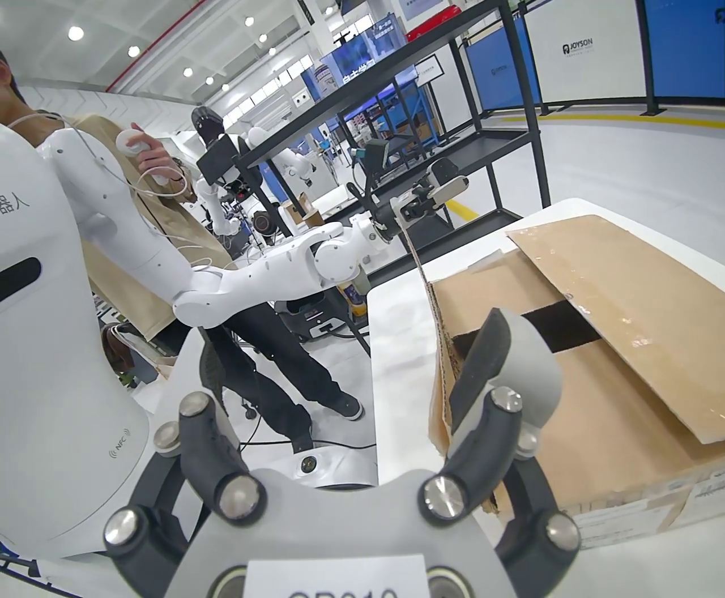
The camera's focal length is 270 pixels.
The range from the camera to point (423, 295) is 0.675 meters.
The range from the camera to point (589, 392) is 0.213 meters.
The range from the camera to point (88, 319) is 0.333 meters.
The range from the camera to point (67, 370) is 0.304 meters.
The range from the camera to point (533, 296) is 0.312 meters.
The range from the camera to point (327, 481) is 0.703 meters.
